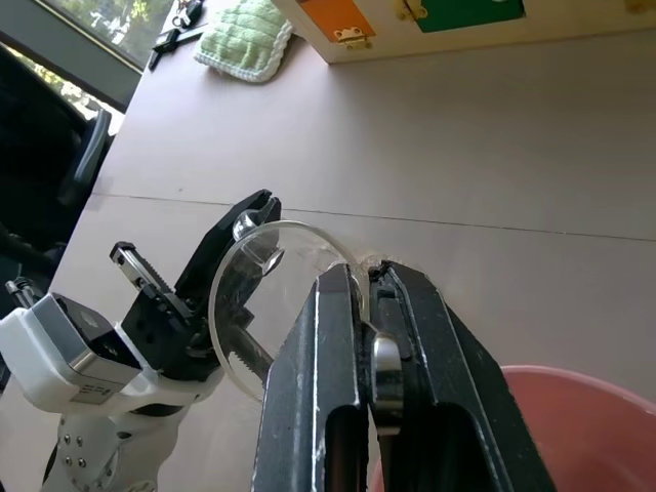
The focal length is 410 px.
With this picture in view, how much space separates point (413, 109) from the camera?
29.9 centimetres

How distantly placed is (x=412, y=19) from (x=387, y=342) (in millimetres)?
264

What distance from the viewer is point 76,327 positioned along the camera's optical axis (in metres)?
0.167

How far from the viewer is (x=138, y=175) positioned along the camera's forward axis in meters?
0.552

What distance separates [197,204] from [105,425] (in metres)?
0.267

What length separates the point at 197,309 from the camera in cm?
19.4

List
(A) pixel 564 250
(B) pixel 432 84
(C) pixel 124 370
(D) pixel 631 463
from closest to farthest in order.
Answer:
1. (D) pixel 631 463
2. (C) pixel 124 370
3. (A) pixel 564 250
4. (B) pixel 432 84

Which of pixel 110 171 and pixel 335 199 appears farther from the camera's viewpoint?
pixel 110 171

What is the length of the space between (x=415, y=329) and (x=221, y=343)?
0.360 ft

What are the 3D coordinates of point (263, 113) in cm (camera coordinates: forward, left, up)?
(42.0, 6.3, 14.0)

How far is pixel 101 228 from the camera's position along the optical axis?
58.2cm

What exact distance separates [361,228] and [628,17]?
0.619ft

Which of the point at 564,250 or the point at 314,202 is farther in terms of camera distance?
the point at 314,202

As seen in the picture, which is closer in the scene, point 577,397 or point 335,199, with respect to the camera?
point 577,397

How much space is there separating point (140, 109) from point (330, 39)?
437 mm

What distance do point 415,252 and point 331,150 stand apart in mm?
126

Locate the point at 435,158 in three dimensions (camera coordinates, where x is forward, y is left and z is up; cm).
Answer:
(27.6, -7.5, 6.1)

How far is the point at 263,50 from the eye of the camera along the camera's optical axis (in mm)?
418

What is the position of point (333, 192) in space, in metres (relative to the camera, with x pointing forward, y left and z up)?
(0.322, -0.007, 0.044)

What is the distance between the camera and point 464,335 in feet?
0.227

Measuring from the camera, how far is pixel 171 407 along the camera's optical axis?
0.734 ft

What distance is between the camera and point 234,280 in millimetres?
161

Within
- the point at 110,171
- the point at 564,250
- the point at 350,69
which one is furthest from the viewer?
the point at 110,171
